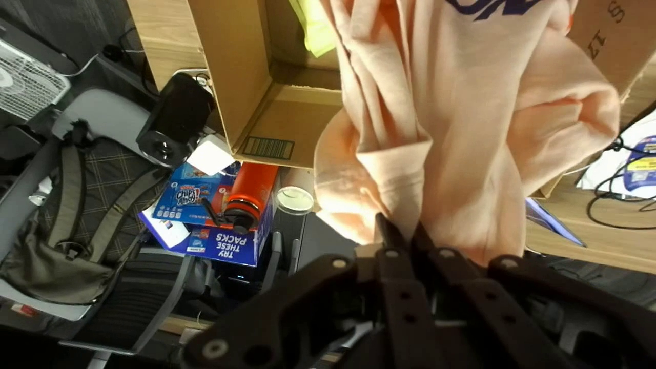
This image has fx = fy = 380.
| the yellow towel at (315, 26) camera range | 25.4 inches. |
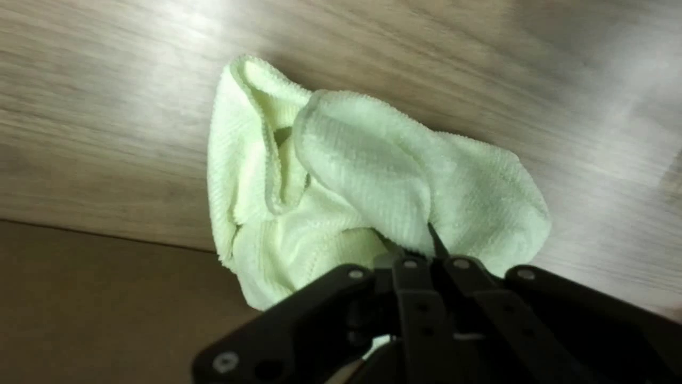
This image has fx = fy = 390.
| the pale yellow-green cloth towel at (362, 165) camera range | 6.0 inches. |
